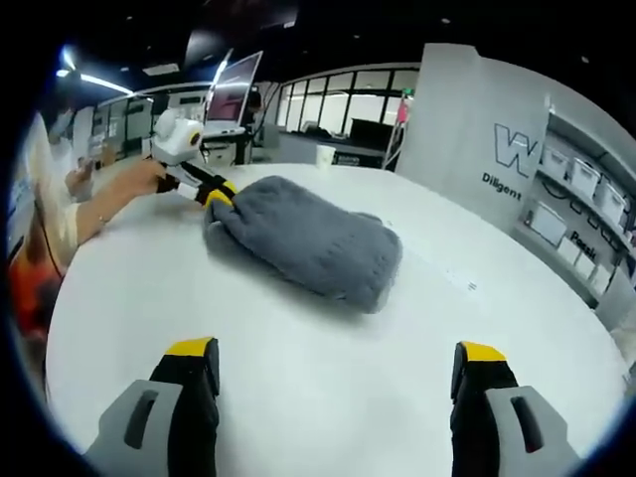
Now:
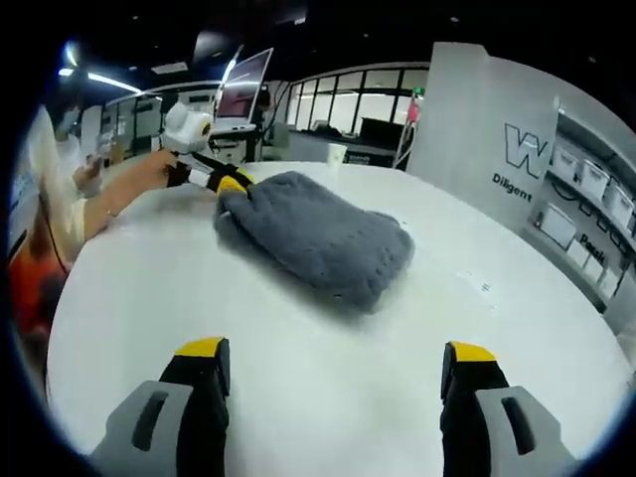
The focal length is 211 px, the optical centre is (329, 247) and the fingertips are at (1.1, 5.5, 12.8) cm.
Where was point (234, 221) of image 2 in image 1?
[224, 228]
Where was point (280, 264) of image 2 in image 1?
[276, 270]
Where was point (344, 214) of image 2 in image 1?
[329, 217]
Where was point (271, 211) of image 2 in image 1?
[259, 216]
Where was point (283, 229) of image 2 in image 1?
[271, 234]
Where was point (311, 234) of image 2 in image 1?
[298, 238]
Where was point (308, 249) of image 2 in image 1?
[297, 254]
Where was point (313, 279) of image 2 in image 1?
[309, 284]
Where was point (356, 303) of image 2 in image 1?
[352, 306]
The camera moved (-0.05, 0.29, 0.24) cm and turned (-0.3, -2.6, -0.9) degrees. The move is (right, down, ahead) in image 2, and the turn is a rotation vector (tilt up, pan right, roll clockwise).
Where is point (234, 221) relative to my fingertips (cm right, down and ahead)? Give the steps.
Match in image 1: (224, 228)
Lens distortion: small
Corrected for the turn = (224, 228) rotated by (0.3, 2.6, 0.9) degrees = (236, 226)
Shift in y = 226 - 221 = 5 px, too small to triangulate
Estimated depth ≈ 24.7 cm
Right of the camera ≈ -12.2 cm
Down from the camera ≈ -3.4 cm
From the fingertips = (right, down, depth) - fingertips = (-12.2, -3.4, 24.7) - (1.1, 5.5, 12.8) = (-13.3, -8.9, 11.9) cm
Between the fingers? no
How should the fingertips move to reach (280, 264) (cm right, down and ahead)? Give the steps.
Match in image 1: (276, 270)
Lens distortion: small
Corrected for the turn = (276, 270) rotated by (0.3, 2.6, 0.9) degrees = (286, 268)
Shift in x = 286 - 280 = 6 px, too small to triangulate
Estimated depth ≈ 23.9 cm
Right of the camera ≈ -5.7 cm
Down from the camera ≈ 2.0 cm
From the fingertips = (right, down, depth) - fingertips = (-5.7, 2.0, 23.9) - (1.1, 5.5, 12.8) = (-6.8, -3.5, 11.1) cm
Between the fingers? no
